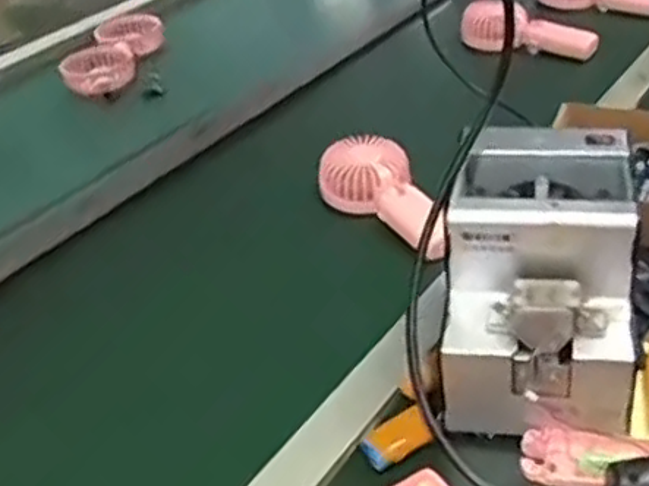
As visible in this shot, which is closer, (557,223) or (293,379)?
(557,223)

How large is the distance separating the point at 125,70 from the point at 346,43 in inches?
27.81

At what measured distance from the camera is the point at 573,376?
21.49 inches

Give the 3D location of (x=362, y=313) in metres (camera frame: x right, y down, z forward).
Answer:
(0.032, 0.058, 0.727)

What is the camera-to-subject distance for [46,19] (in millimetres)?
1388

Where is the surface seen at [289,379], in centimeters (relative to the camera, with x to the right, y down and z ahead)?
(-2.8, 11.4, 75.1)

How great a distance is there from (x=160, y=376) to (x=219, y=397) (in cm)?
5.2

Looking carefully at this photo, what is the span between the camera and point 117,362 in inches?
31.11

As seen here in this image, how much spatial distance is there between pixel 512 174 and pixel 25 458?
476 mm

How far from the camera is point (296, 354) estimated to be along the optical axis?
2.434ft

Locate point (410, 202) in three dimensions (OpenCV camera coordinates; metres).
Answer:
(0.079, -0.037, 0.799)

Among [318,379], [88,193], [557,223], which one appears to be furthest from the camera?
[88,193]

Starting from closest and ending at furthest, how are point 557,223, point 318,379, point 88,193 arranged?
point 557,223 → point 318,379 → point 88,193

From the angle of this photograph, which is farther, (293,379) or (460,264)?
(293,379)

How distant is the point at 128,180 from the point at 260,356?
0.956ft

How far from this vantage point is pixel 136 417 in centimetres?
78.2

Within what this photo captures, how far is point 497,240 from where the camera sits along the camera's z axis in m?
0.564

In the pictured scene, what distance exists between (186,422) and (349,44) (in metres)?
1.118

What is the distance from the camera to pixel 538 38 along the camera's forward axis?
1059 millimetres

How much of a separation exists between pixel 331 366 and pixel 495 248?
8.76 inches

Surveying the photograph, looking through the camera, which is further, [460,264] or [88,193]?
[88,193]

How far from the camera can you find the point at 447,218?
1.871 ft

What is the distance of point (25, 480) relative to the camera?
0.782m
